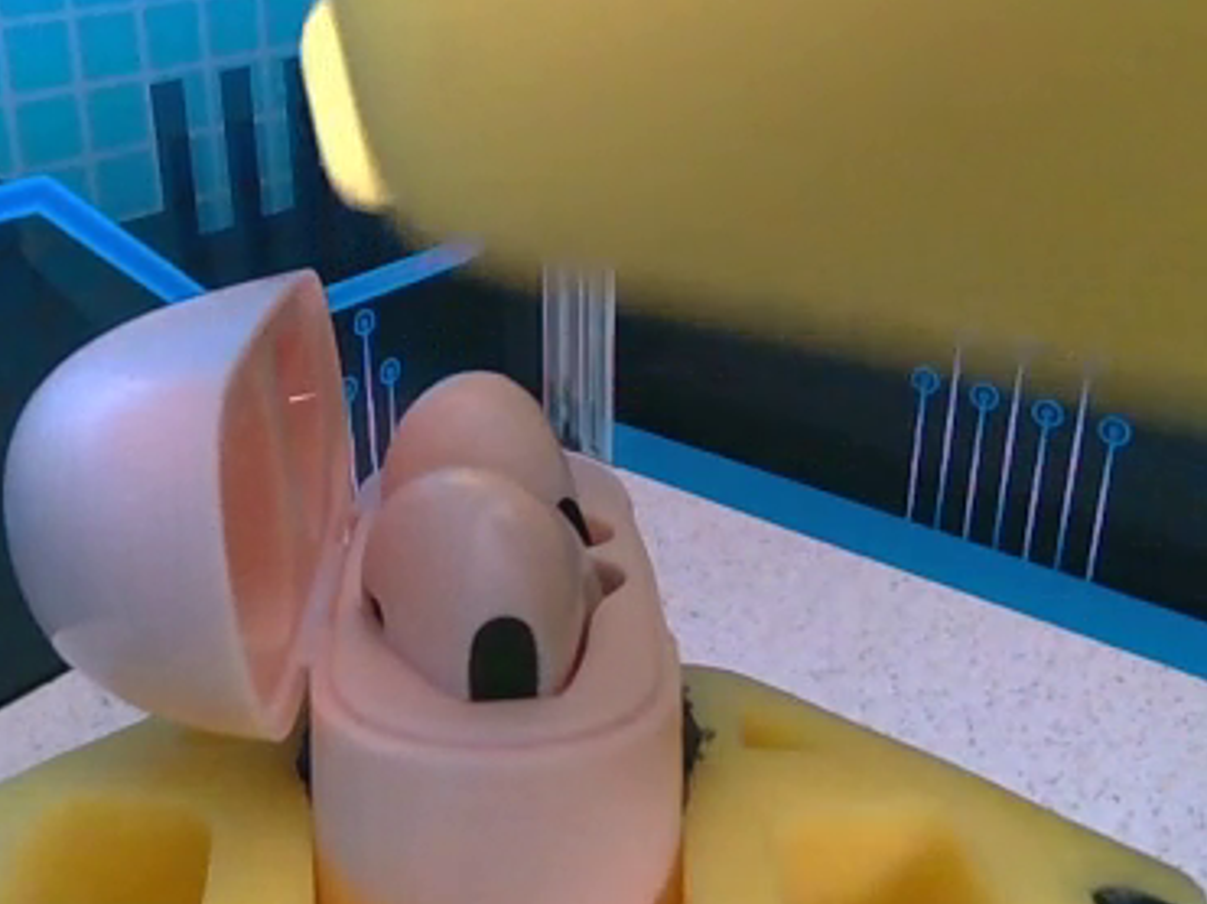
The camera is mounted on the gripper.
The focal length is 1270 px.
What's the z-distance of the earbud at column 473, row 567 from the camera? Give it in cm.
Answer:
6.3 cm
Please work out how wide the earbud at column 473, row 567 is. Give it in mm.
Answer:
12 mm
